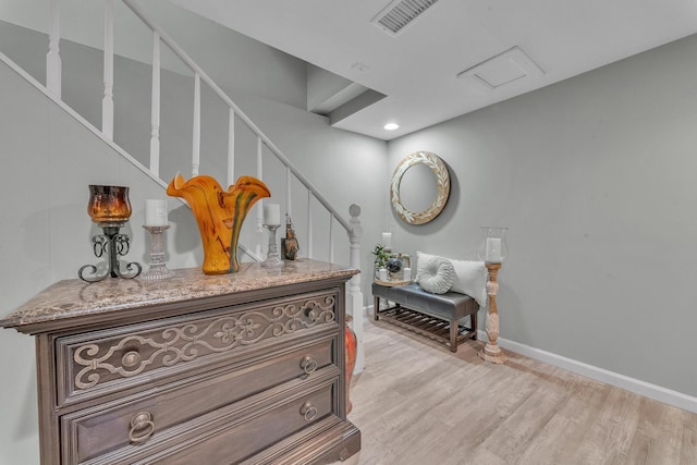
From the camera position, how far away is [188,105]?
7.82 ft

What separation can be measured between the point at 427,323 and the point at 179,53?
3.22 metres

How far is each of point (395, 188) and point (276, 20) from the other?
94.2 inches

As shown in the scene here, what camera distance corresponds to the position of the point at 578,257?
2.25m

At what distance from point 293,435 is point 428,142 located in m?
3.19

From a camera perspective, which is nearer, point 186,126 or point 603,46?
point 603,46

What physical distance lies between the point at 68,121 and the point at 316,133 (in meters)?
2.40

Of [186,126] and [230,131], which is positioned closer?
[230,131]

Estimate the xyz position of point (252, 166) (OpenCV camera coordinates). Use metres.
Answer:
(-0.97, -0.67, 2.71)

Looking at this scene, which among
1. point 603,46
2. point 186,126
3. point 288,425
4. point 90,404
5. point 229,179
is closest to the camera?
point 90,404

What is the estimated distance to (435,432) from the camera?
1.63 meters

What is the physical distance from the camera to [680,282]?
6.01 feet

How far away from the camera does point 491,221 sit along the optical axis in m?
2.79

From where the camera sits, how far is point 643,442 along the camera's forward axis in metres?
1.53

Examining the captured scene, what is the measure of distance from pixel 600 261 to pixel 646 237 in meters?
0.31

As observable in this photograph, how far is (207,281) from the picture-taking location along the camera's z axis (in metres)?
1.01

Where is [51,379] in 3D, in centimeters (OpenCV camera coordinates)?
(-76, 38, 69)

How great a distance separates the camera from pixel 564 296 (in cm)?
233

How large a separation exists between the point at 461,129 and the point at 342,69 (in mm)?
1586

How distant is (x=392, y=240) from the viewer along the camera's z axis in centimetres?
383

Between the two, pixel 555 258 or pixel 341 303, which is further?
pixel 555 258

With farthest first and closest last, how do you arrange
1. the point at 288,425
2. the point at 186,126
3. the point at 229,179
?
the point at 186,126 > the point at 229,179 > the point at 288,425

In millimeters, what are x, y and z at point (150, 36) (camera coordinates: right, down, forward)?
(-1643, -1629, 2234)
